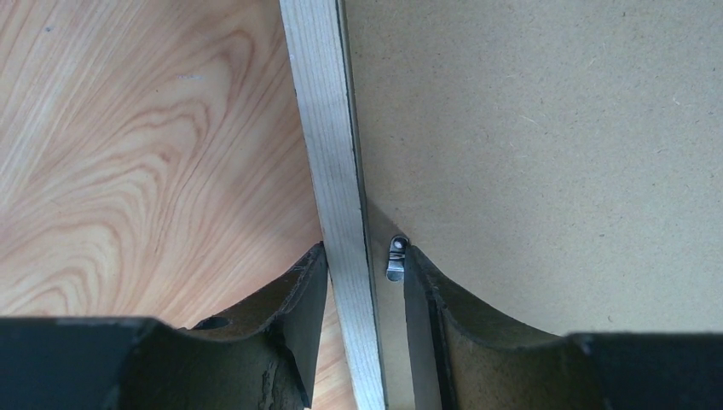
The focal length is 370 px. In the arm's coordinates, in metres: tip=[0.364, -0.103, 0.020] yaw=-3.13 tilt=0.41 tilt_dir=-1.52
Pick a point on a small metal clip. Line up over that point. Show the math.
Small metal clip: pixel (400, 241)
Where the gripper would land: (364, 251)
Gap right in the picture ~ 0.015 m
Gap up in the picture ~ 0.003 m
Picture right, in the arm's axes = (cos(yaw), sin(yaw)) = (cos(-3.13), sin(-3.13)) = (-1.000, -0.012)
Picture up, in the arm's axes = (-sin(yaw), cos(yaw)) = (0.012, -1.000)
Move = gap right * picture right + gap up * picture up = 0.015 * (-1.000, -0.012) + 0.003 * (0.012, -1.000) = (-0.015, -0.003) m
New position = tip + move = (0.364, -0.103) + (-0.015, -0.003) = (0.349, -0.106) m
Length of the move = sqrt((-0.015)**2 + (-0.003)**2) = 0.015 m
Lined up to begin with (within 0.02 m)? 0.015 < 0.02, so yes
